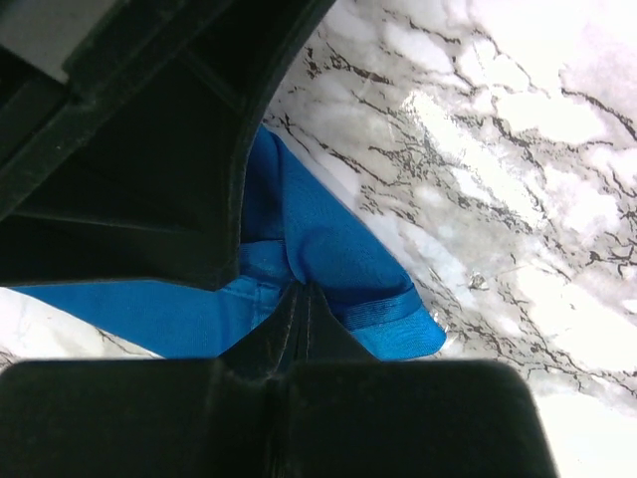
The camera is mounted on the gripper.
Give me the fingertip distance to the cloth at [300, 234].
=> 2.4 cm
